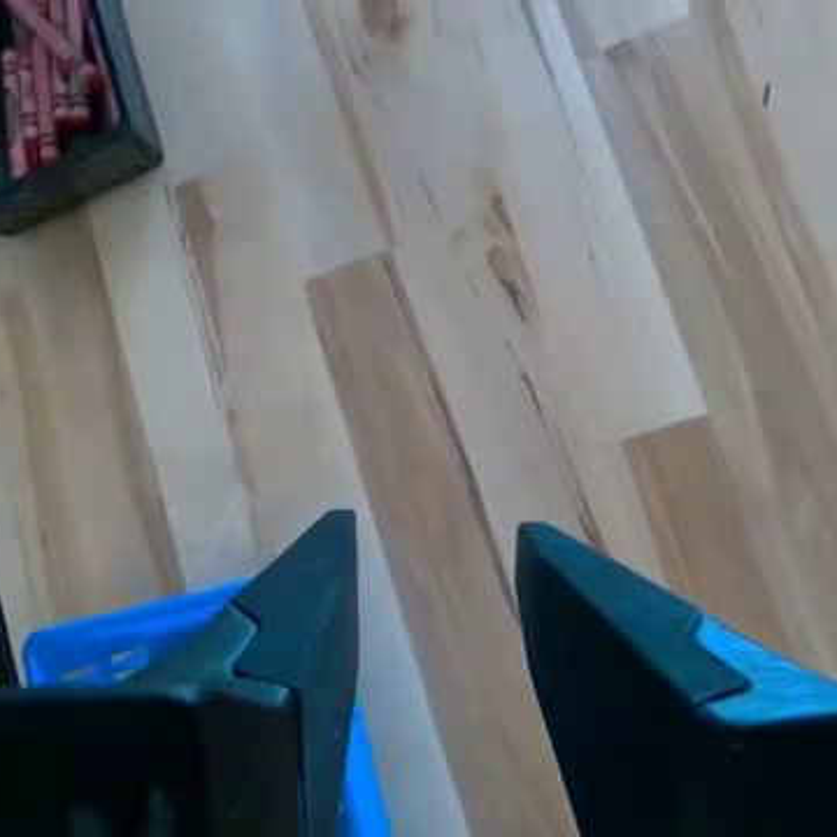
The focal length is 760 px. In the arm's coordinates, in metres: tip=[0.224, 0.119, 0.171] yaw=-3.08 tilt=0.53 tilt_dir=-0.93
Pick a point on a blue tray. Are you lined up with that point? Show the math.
Blue tray: pixel (84, 652)
Going straight down, the gripper lands at: (562, 504)
Offset right in the image: about -0.166 m
Offset up in the image: about -0.054 m
Image right, in the arm's axes = (cos(yaw), sin(yaw)) = (cos(-3.08), sin(-3.08)) = (-0.998, -0.062)
Image up, in the arm's axes = (-sin(yaw), cos(yaw)) = (0.062, -0.998)
Move = offset right * image right + offset up * image up = -0.166 * (-0.998, -0.062) + (-0.054) * (0.062, -0.998) = (0.162, 0.064) m
Goal = tip + move = (0.224, 0.119) + (0.162, 0.064) = (0.386, 0.183) m
Length of the move = sqrt(0.162^2 + 0.064^2) = 0.174 m
Lined up (within 0.02 m)? 0.174 >= 0.02, so no
